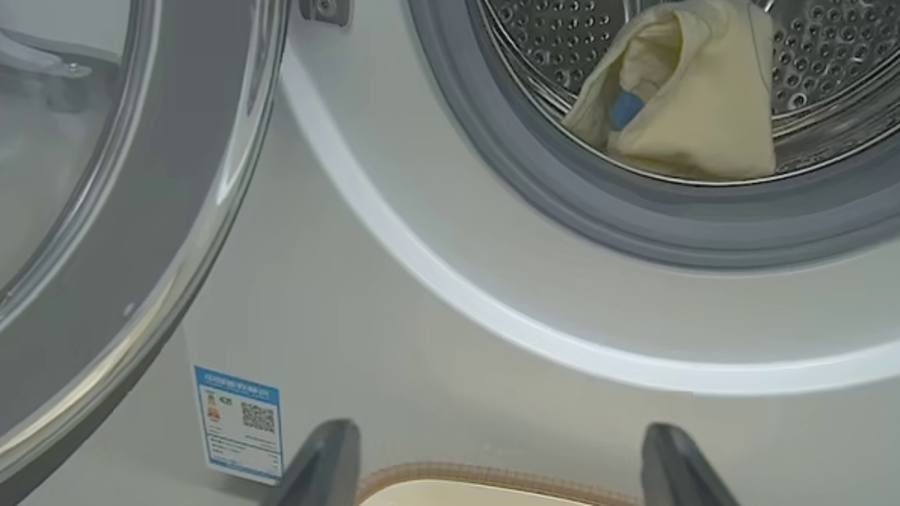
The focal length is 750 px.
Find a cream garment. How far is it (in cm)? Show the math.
Location: (690, 50)
Edges: (581, 89), (768, 87)
Size in the image = sqrt((768 - 581)**2 + (89 - 87)**2) = 187 px
Real size ~ 11.6 cm
Depth = focal length * real size / size in the image = 750 * 11.6 / 187 = 46.5 cm
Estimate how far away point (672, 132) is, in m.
0.480
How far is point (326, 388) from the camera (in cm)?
52.7
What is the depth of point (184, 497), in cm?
63.2
